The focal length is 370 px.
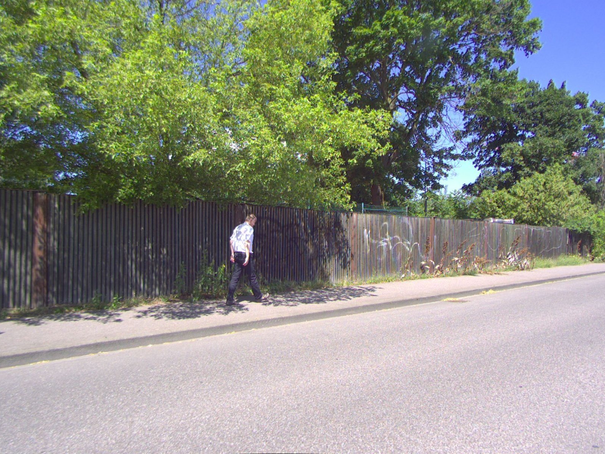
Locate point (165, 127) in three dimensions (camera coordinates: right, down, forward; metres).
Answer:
(-1.93, -1.34, 5.12)

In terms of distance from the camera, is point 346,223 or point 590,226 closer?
point 346,223

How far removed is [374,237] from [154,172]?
23.5 ft

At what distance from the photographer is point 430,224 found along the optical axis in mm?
13986

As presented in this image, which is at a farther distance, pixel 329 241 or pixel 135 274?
pixel 329 241

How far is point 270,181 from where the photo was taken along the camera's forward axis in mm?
7656

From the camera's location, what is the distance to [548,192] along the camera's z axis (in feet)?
87.8

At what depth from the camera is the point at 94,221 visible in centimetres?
704

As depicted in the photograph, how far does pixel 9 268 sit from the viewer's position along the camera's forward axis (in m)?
6.12

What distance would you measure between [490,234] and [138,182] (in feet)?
49.5

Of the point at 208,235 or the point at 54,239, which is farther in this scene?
the point at 208,235

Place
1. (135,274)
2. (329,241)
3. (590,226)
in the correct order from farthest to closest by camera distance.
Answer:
1. (590,226)
2. (329,241)
3. (135,274)

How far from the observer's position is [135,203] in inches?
293

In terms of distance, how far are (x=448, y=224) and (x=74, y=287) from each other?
12770mm

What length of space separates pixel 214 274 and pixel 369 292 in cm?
372

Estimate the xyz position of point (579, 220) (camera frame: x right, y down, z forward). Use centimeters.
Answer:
(1676, -38, 2357)

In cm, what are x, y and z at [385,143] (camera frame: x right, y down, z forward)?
(163, -159, 747)

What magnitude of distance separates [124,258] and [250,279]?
2.53m

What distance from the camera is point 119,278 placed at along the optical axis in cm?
715

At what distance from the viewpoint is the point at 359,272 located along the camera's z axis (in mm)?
11570

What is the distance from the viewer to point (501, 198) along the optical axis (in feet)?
99.7

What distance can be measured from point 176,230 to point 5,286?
123 inches

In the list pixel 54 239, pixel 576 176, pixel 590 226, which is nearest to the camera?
pixel 54 239
